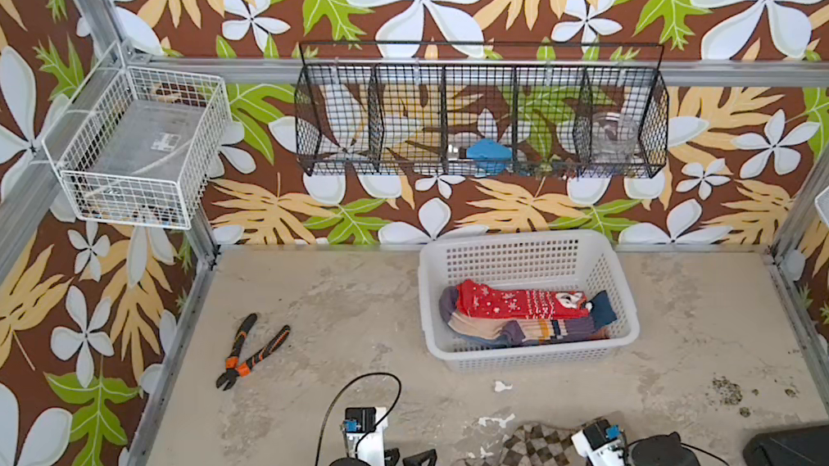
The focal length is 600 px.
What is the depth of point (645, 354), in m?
1.067
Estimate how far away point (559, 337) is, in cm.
105.1
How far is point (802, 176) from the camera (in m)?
1.132
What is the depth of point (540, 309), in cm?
105.0
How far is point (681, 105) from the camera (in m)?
1.016
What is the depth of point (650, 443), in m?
0.696
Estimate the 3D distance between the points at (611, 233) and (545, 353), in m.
0.388
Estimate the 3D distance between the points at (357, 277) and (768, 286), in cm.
81.3
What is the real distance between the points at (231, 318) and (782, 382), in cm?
99.3
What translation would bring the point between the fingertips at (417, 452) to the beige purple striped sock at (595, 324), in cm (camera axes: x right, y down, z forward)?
29.4, -17.1, 21.7
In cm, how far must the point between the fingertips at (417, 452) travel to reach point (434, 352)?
17.6
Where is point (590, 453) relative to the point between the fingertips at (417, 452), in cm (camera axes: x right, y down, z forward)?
22.6, -1.4, -6.4
